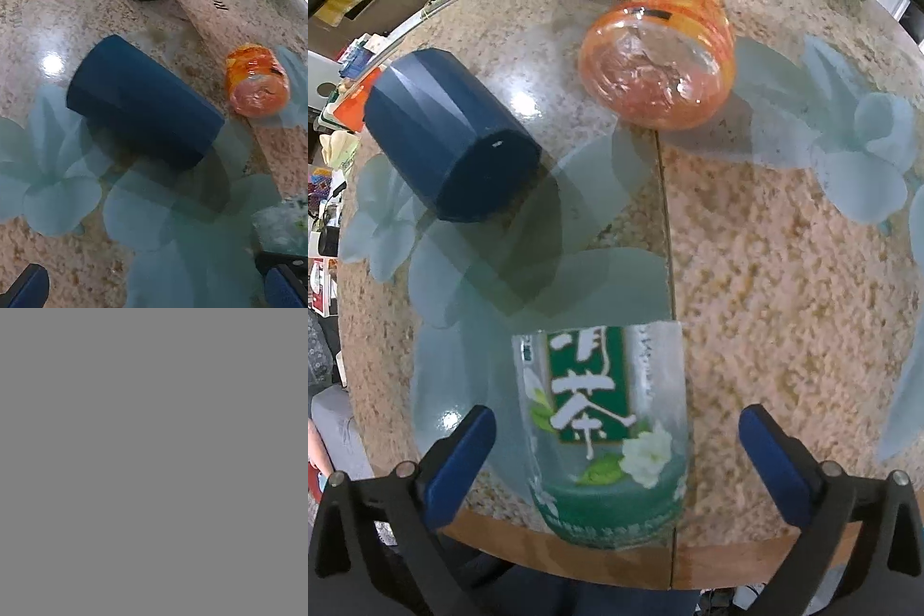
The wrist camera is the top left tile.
### How distant is the spot at pixel [64, 43] from the spot at pixel [196, 59], in inches? Tell me briefly.
Best guess: 6 inches.

### What is the true 3D distance from the dark blue faceted cup at pixel [143, 104] to the orange plastic-wrapped jar at pixel [255, 81], in inches? Tell me briefly.
Just about 4 inches.

### What's the z-distance of the orange plastic-wrapped jar at pixel [255, 81] from the camera, in inches? Tell me briefly.
Its depth is about 9 inches.

